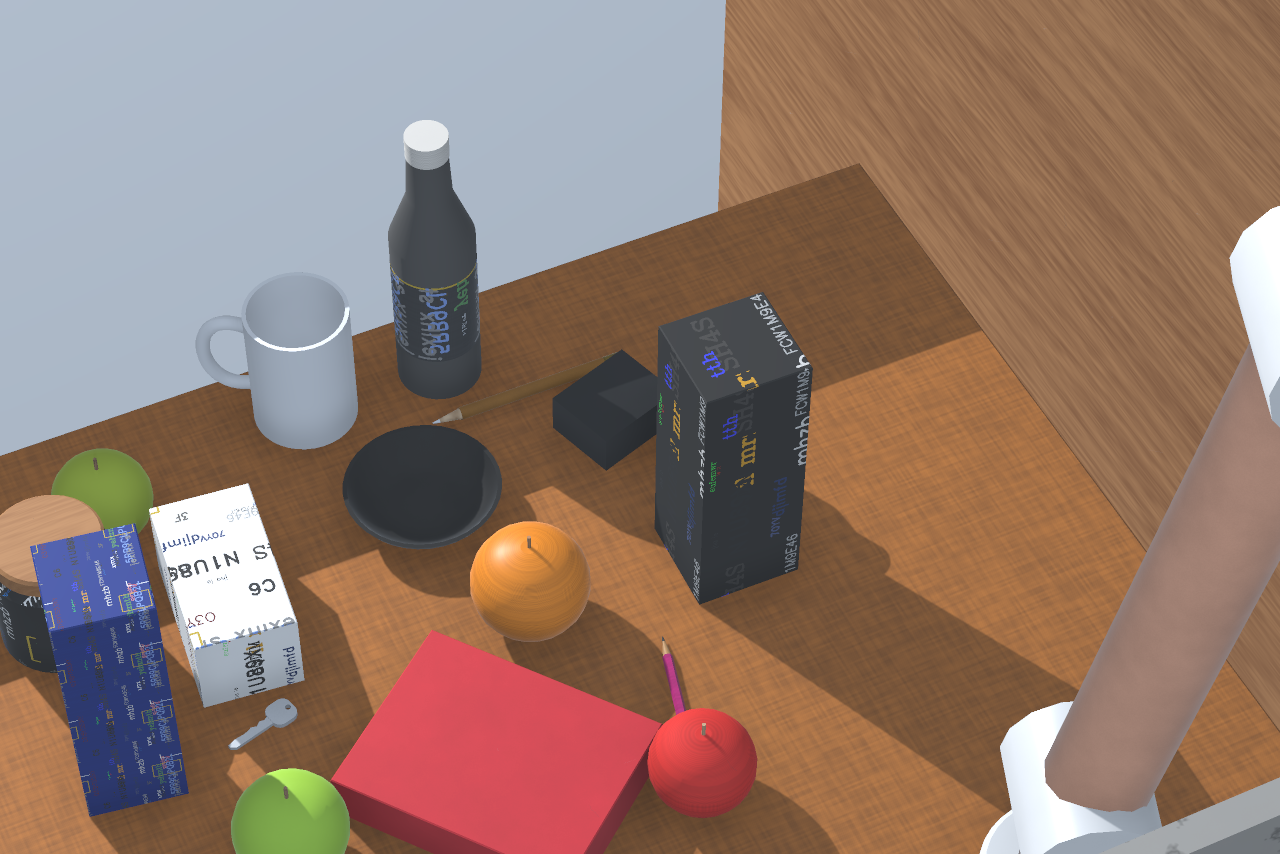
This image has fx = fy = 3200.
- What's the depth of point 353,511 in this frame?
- 2.17 m.
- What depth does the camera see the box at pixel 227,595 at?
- 2.08 m.
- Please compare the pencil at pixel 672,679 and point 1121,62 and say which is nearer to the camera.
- The pencil at pixel 672,679.
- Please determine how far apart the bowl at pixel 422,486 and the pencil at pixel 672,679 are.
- 0.24 m.
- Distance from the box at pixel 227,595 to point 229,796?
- 0.13 m.
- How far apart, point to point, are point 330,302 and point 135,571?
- 0.36 m.
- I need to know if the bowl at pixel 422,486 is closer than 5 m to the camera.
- Yep.
